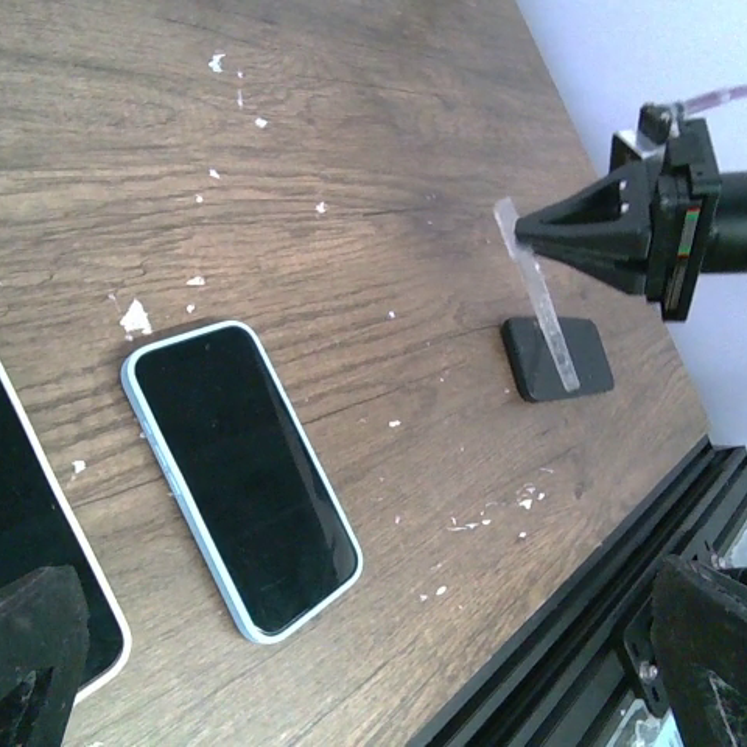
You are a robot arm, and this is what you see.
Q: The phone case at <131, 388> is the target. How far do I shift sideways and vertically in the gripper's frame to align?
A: left: 107 millimetres / down: 49 millimetres
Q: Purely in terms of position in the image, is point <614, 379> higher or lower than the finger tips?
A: higher
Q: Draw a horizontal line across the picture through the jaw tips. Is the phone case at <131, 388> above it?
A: yes
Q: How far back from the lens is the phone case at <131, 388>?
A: 277 millimetres
